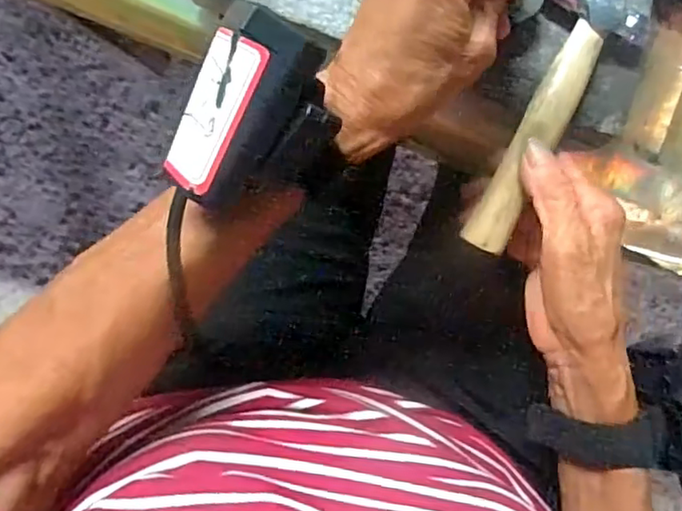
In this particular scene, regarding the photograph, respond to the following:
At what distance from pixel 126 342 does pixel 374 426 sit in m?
0.132

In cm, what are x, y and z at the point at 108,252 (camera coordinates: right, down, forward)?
(-9.0, -0.3, 25.6)

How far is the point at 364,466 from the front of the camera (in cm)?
29.1

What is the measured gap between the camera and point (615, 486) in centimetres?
29.5

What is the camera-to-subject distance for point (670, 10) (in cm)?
35.7

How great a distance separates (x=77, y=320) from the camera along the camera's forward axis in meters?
0.247

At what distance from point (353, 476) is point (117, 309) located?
126mm

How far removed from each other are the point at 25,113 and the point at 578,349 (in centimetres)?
82.1

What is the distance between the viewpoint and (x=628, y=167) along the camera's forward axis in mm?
372

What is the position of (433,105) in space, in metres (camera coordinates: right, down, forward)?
(0.040, -0.063, 0.244)

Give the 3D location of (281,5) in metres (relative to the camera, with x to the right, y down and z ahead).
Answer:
(-0.028, -0.125, 0.297)

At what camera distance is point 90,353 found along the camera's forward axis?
24.5 centimetres

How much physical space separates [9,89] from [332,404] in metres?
0.743

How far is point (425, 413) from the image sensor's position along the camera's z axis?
0.357m

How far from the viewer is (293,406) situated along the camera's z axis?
0.323 m

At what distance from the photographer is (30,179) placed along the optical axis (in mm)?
882
